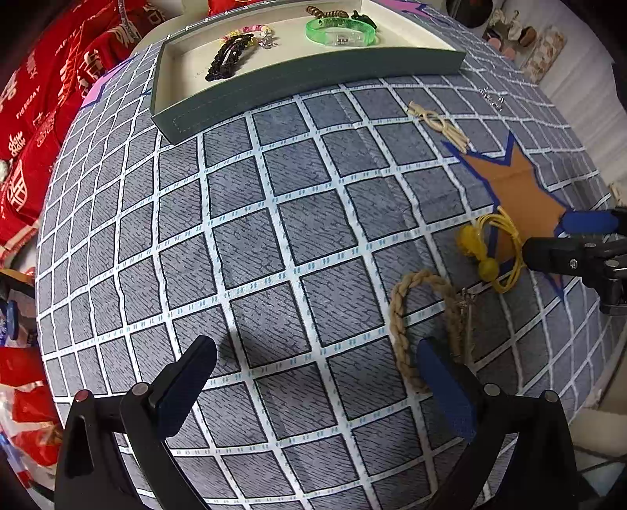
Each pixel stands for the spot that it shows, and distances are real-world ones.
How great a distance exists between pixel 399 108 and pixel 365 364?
0.588ft

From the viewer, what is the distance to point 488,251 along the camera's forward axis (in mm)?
124

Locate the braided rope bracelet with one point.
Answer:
(423,321)

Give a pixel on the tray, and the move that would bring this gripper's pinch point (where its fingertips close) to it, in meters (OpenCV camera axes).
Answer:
(297, 84), offset (-0.014, -0.172, 0.012)

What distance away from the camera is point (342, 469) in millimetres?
100

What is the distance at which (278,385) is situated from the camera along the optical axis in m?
0.112

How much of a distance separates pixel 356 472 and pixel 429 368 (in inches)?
3.02

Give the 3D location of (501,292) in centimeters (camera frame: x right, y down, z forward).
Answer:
(11.5, 1.5, 11.7)

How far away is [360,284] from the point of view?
0.398 feet

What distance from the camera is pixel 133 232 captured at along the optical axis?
131 millimetres

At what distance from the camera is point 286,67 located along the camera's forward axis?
0.123 metres

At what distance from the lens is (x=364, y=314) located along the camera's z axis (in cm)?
11.8

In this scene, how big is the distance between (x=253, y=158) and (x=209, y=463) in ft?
0.635

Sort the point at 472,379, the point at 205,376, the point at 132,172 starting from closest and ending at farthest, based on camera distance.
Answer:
the point at 472,379 < the point at 205,376 < the point at 132,172

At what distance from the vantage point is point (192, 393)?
0.080 metres

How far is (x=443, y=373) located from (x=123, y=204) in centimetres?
22.5

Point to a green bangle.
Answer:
[338,31]

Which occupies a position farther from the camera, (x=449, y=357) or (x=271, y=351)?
(x=271, y=351)

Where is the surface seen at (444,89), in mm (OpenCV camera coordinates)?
(121, -168, 157)

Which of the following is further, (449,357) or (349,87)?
(349,87)
